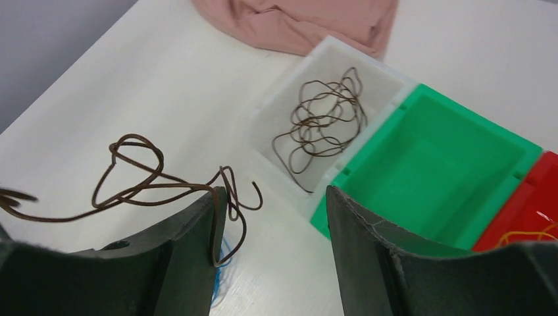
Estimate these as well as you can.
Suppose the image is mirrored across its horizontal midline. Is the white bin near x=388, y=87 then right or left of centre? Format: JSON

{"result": "right"}

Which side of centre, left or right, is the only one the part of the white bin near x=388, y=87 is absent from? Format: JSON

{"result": "left"}

